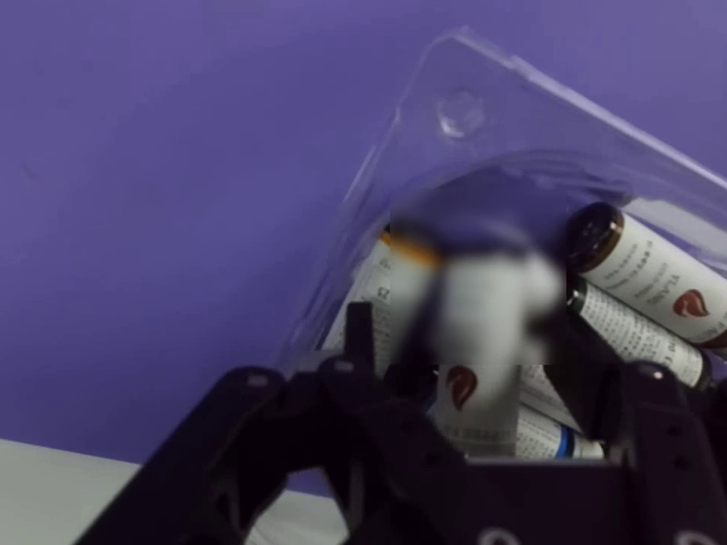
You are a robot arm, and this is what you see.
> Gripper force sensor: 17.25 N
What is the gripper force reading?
The gripper force reading is 17.25 N.
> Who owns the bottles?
I can't tell from the photo who owns them.
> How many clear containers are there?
There is one clear container.
> Tell me the distance between the camera and the bottle at 481,348. In inches, please. A rough figure will do. Number only.
7
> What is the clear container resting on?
The clear container is resting on a purple surface.
